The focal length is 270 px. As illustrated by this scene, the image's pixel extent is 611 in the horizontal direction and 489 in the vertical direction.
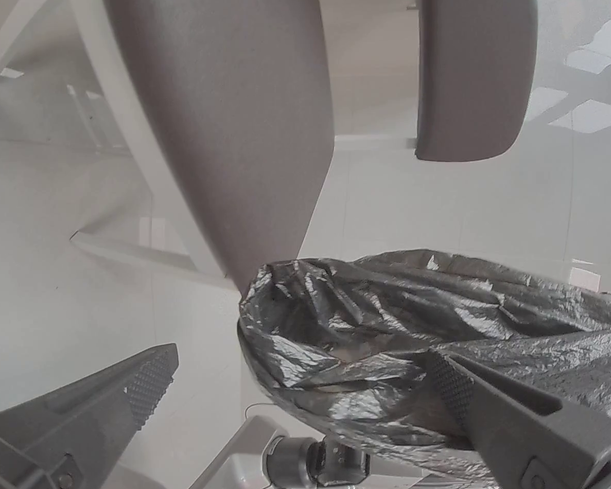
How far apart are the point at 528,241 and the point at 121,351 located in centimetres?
124.1

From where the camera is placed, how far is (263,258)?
9.41 inches

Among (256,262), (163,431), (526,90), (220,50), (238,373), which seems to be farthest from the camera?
(238,373)

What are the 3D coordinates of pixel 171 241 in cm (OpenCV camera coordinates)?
(-37.3, -0.5, 69.3)

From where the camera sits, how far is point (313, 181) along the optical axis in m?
0.36

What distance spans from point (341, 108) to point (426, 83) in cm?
53.3

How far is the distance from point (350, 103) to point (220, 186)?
2.775 feet

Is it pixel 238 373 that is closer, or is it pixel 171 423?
pixel 171 423

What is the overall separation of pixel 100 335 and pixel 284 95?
63.3 centimetres

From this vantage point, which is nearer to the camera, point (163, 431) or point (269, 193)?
point (269, 193)

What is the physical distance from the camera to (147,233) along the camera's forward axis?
60.8 cm

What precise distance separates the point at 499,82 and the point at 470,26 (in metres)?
0.10

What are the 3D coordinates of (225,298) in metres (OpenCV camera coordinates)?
(-0.309, 0.213, 1.003)

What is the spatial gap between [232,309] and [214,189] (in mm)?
965

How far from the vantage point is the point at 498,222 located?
0.76 metres

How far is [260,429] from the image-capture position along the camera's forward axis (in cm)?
39.3

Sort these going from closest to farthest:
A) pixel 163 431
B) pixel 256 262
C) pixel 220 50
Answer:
pixel 220 50, pixel 256 262, pixel 163 431

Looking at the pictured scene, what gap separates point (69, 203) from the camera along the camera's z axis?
1.312 feet

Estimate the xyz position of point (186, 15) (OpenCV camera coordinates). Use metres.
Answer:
(-0.062, -0.119, 0.102)

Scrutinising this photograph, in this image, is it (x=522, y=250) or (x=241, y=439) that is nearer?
(x=241, y=439)

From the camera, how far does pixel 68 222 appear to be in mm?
405

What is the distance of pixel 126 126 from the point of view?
166mm

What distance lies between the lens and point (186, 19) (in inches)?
4.06
